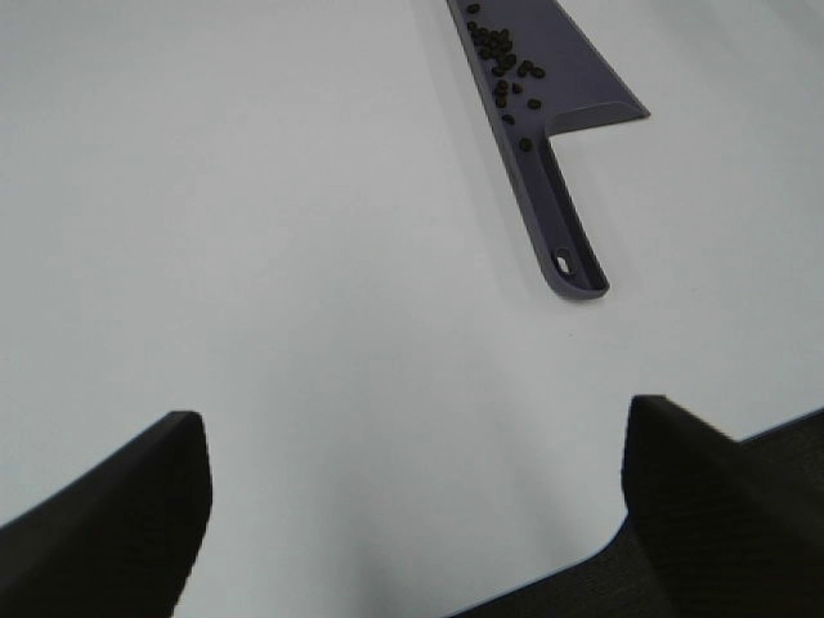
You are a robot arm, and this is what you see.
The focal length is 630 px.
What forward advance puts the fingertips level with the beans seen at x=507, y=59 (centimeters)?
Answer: ~39.7 centimeters
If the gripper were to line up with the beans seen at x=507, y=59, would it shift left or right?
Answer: right
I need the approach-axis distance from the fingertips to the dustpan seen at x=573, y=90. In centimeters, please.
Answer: ~37.6 centimeters
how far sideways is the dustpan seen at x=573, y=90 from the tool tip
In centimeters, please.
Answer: right by 12.4 centimeters
